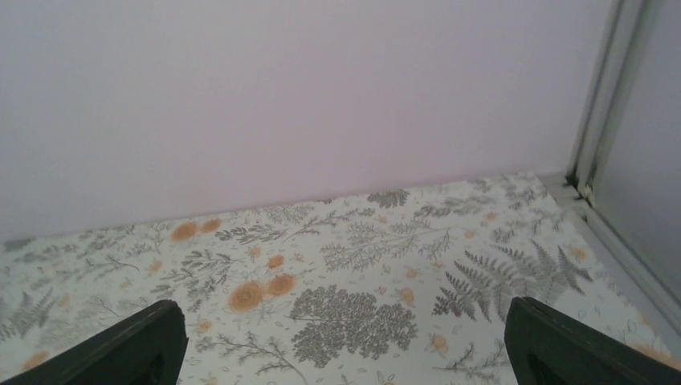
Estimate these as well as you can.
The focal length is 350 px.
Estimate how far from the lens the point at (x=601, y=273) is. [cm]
roughly 33.1 centimetres
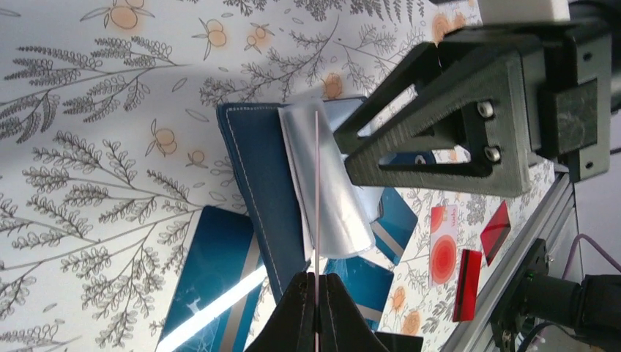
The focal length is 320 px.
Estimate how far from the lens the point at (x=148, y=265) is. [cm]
roughly 16.5 centimetres
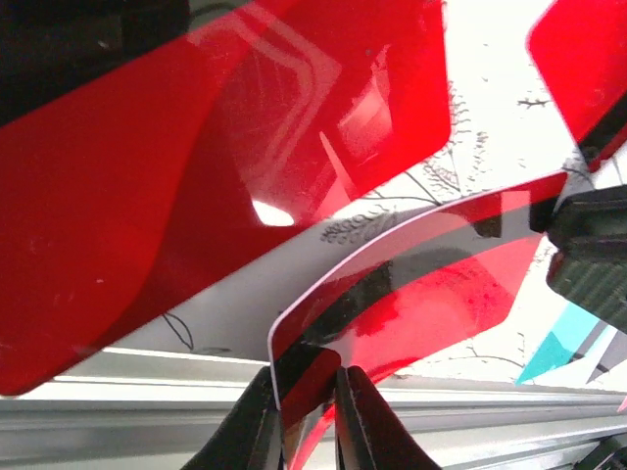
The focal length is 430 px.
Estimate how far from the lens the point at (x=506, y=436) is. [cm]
roughly 22.3 centimetres
